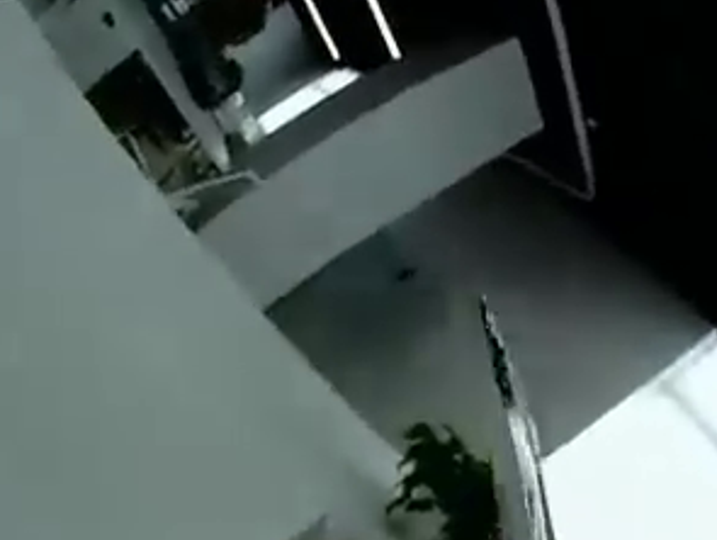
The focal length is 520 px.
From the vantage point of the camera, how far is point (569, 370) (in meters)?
2.73

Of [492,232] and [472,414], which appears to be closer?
[472,414]

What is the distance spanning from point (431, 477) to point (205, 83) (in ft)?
8.92

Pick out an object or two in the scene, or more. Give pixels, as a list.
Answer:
- thin flat pouch [514,422]
- white table [3,514]

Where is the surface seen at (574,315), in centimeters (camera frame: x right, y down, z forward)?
(132.5, 25.9, 296.7)

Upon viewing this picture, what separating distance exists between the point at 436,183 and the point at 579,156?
1.00m

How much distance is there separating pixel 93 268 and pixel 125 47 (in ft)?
6.02

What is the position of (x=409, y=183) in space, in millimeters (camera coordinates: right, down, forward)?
(304, -546, 3230)

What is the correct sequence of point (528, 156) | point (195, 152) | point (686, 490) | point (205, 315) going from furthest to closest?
point (528, 156) > point (195, 152) > point (686, 490) > point (205, 315)

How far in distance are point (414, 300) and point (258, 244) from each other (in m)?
1.15

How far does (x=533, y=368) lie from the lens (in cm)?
283.5

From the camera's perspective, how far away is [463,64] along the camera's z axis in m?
2.90

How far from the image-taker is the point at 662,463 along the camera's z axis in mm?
2135

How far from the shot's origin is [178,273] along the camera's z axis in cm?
93.2

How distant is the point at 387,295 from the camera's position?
3.67 metres

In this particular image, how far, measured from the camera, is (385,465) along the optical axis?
147.8 centimetres

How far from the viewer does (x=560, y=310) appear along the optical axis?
3030 mm

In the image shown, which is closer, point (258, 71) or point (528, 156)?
point (528, 156)
